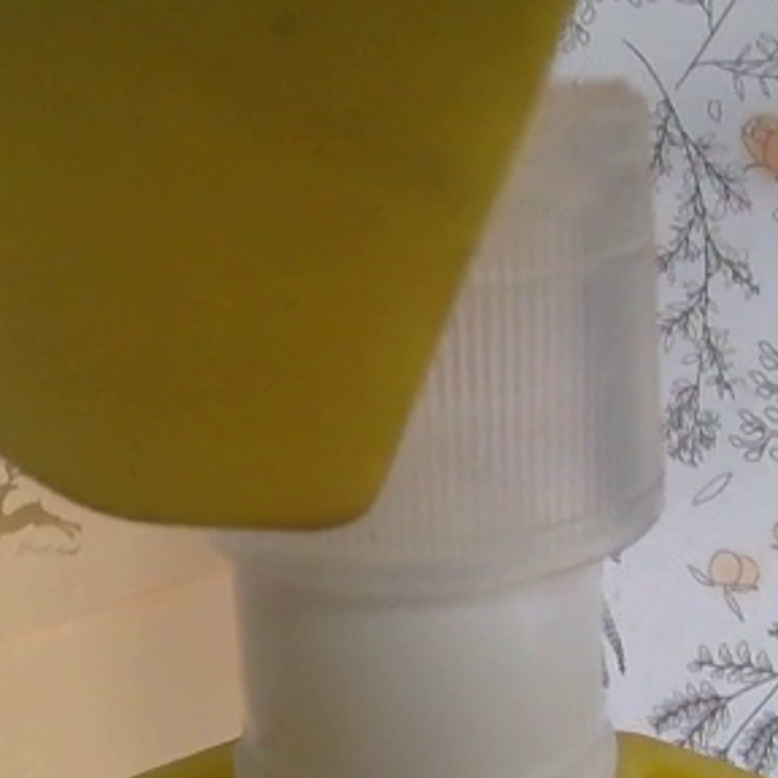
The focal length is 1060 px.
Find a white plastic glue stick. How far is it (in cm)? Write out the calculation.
Position in the image: (428, 755)
Edge pixels: (236, 567), (601, 567)
Apparent span = 601 − 236 = 365 px
Physical span ≈ 2.1 cm
Distance = focal length × physical span ÷ apparent span = 1060 × 2.1 ÷ 365 = 6.1 cm
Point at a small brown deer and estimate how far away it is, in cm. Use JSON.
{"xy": [20, 517], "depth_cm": 26.1}
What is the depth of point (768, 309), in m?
0.301
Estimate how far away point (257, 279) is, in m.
0.035
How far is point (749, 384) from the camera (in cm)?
29.4
